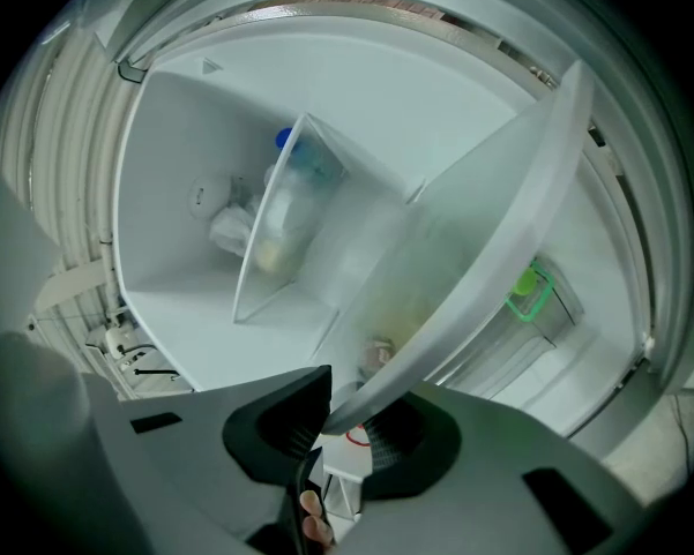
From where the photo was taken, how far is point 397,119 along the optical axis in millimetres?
128

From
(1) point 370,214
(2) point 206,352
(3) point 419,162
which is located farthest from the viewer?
(1) point 370,214

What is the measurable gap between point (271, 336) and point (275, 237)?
0.22m

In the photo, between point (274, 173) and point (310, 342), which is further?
point (310, 342)

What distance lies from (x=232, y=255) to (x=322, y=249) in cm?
28.5

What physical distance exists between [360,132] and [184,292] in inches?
18.50

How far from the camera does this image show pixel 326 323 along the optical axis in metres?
0.49

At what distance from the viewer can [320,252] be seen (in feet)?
1.76

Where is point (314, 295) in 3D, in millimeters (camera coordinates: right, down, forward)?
(-109, 63, 581)

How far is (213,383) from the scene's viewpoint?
22.0 cm

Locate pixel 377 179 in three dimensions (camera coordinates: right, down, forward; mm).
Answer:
(75, -244, 396)

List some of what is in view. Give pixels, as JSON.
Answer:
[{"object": "shelf", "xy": [485, 253]}]

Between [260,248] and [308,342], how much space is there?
25.6 cm

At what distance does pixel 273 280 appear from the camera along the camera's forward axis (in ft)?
1.55

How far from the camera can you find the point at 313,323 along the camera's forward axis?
47.0cm

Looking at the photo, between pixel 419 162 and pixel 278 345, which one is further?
pixel 278 345

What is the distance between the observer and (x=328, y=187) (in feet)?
1.37

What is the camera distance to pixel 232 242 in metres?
0.38
